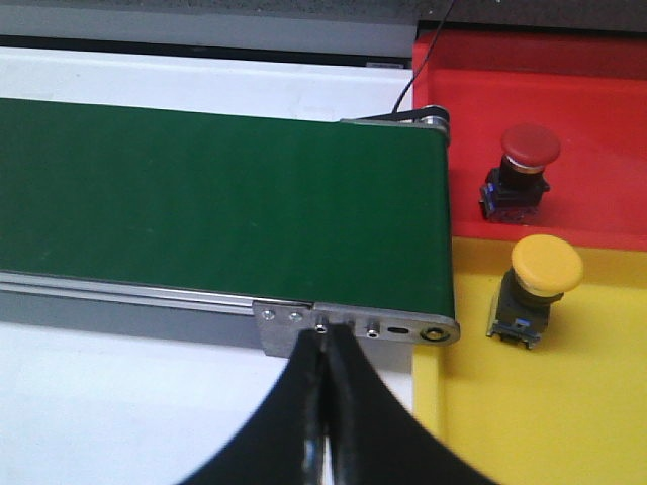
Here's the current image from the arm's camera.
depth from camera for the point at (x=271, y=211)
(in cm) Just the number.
31.4
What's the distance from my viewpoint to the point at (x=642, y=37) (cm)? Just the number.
46.9
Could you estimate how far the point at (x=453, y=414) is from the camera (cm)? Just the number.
30.4
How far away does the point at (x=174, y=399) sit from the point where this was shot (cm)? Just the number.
31.5
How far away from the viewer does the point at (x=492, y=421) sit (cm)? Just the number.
30.0
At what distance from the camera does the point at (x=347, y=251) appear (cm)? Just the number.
29.5
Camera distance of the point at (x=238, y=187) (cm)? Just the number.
32.7
